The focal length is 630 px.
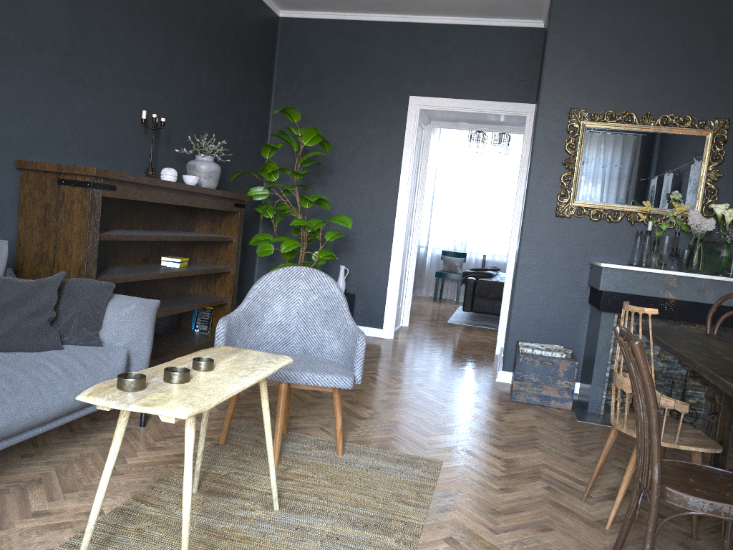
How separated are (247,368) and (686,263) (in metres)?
3.32

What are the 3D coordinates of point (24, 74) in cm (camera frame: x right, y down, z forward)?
(-169, -104, 314)

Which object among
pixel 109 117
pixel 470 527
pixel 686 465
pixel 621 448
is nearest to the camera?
pixel 686 465

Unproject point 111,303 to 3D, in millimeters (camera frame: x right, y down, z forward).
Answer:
(-1132, 80, 2815)

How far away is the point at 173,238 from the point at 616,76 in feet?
10.6

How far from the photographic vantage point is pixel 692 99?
4.36 m

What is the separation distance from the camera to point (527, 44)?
18.5 feet

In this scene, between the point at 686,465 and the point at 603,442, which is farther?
the point at 603,442

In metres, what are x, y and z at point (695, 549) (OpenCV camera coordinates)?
(1.20, 0.96, 2.31)

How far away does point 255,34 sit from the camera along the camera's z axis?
5.67 m

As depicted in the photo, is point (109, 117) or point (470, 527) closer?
point (470, 527)

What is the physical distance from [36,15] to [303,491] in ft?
8.72

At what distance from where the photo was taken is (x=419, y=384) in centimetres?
435

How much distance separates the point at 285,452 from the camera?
2.81 m

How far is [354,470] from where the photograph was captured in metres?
2.69

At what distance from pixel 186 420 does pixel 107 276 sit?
2.03 metres

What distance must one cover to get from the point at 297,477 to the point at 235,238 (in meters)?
2.63

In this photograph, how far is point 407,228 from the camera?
6.63 m

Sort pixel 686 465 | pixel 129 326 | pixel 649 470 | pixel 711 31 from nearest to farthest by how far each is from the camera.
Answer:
pixel 649 470 < pixel 686 465 < pixel 129 326 < pixel 711 31

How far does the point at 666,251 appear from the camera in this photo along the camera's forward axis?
4.24 meters

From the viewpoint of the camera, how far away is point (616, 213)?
446cm

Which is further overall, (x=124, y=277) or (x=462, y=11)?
(x=462, y=11)

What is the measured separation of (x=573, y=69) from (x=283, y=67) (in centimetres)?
286
